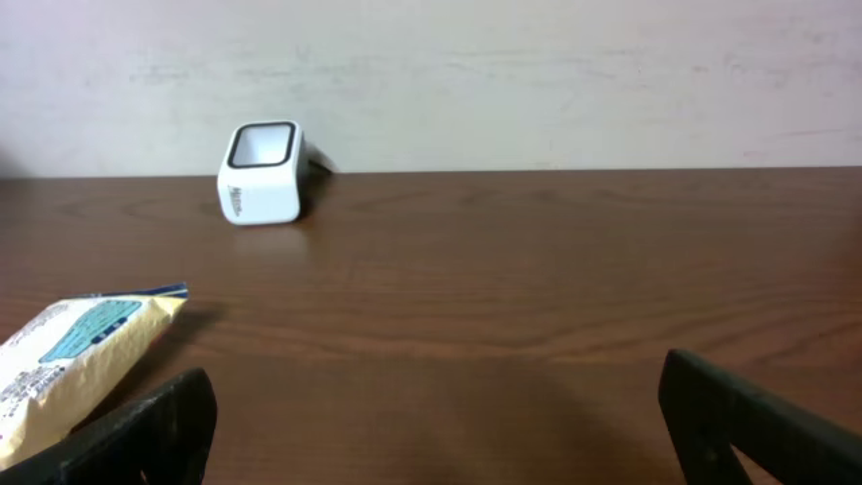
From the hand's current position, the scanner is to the left.
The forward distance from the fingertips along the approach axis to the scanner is thirty-eight centimetres.
